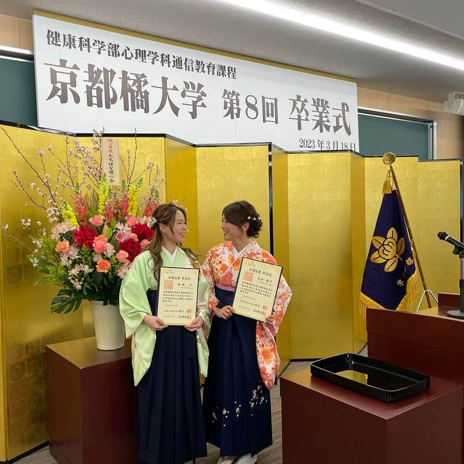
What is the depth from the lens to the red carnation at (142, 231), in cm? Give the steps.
Opposite edges: (131, 231), (153, 231)
Physical size across the view ≈ 11.9 cm
Size in the image = 153 - 131 = 22 px
Focal length ≈ 440 px
Distance = focal length · physical size / size in the image = 440 · 11.9 / 22 = 238.0 cm
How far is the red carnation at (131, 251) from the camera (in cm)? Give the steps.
Opposite edges: (120, 242), (134, 259)
Physical size across the view ≈ 11.3 cm
Size in the image = √((134 - 120)² + (259 - 242)²) = 22 px
Distance = focal length · physical size / size in the image = 440 · 11.3 / 22 = 226.0 cm
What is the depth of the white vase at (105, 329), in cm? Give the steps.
Opposite edges: (101, 301), (108, 351)
Physical size across the view ≈ 27.6 cm
Size in the image = √((108 - 101)² + (351 - 301)²) = 50 px
Distance = focal length · physical size / size in the image = 440 · 27.6 / 50 = 242.9 cm
